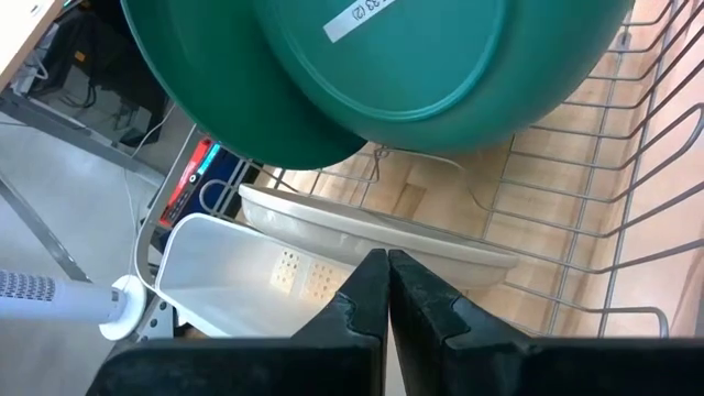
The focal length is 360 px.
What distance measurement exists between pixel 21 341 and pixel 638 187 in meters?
2.70

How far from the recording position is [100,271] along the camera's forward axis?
6.023 ft

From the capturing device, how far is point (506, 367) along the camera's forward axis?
0.134 ft

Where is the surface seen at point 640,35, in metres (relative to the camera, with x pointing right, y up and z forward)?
(0.250, 0.145, 0.309)

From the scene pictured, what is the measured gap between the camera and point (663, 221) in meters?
0.26

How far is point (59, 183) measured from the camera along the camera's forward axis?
7.626ft

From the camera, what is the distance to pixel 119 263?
1794 mm

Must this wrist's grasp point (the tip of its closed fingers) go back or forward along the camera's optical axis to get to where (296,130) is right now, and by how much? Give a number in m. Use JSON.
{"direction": "forward", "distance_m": 0.175}

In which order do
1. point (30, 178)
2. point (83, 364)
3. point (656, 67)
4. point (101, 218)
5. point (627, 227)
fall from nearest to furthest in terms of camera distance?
point (627, 227) → point (656, 67) → point (83, 364) → point (101, 218) → point (30, 178)

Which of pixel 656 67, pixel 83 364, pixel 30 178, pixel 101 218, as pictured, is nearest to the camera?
pixel 656 67

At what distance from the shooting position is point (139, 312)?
1596 mm

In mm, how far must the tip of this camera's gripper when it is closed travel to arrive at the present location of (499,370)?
68

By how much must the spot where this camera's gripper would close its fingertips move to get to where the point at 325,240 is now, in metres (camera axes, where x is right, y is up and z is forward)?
(-0.025, 0.000, 0.062)

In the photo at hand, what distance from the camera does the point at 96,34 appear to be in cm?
180.6

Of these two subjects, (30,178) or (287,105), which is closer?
(287,105)

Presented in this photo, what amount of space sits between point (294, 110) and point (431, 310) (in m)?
0.24

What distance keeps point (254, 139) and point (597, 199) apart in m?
0.27

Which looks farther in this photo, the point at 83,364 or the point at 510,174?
the point at 83,364

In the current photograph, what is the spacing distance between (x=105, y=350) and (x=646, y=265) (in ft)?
6.67

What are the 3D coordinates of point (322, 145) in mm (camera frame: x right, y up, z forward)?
(-27, 46, 296)

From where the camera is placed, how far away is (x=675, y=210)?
0.837ft

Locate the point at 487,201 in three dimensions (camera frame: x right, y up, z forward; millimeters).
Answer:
(117, 0, 313)

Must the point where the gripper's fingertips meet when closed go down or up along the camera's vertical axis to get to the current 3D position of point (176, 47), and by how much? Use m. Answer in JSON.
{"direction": "up", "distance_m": 0.119}

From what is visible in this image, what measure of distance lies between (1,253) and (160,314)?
2.84 m

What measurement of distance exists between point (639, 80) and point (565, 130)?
70 millimetres

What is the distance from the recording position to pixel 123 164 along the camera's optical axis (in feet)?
6.05

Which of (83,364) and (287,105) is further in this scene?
(83,364)
